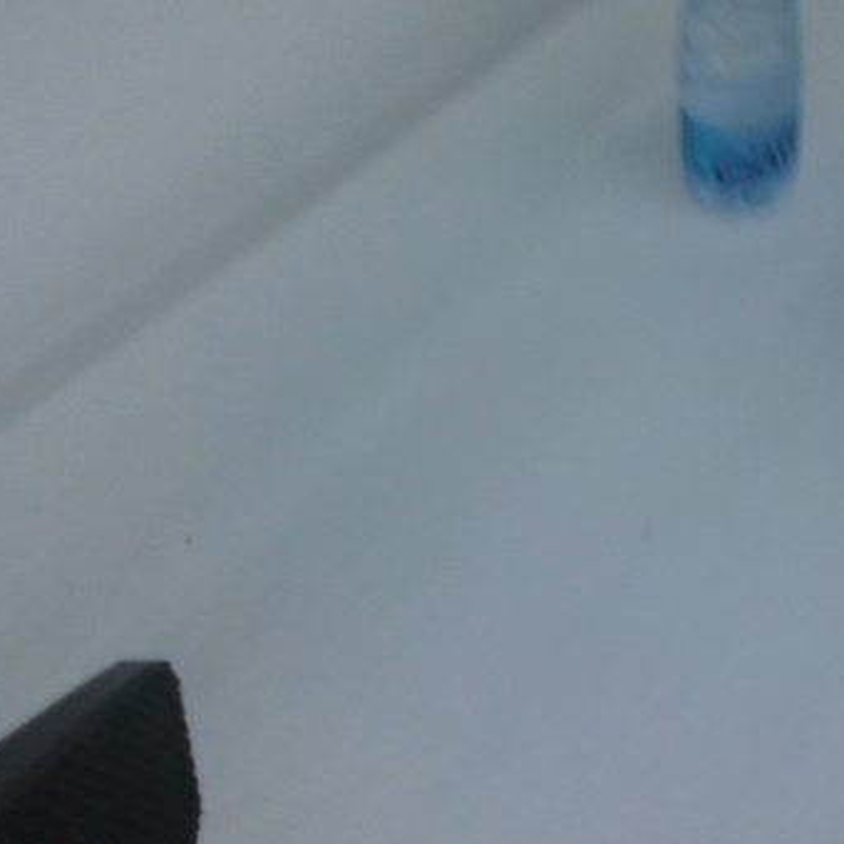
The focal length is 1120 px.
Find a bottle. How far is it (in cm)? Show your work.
Position in the image: (748, 165)
Edges: (681, 105), (798, 105)
Size in pixels = 798 - 681 = 117 px
Physical size ≈ 5.9 cm
Depth = focal length · physical size / size in pixels = 1120 · 5.9 / 117 = 56.5 cm
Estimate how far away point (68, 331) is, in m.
0.661
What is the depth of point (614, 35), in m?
0.698
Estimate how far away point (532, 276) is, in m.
0.602
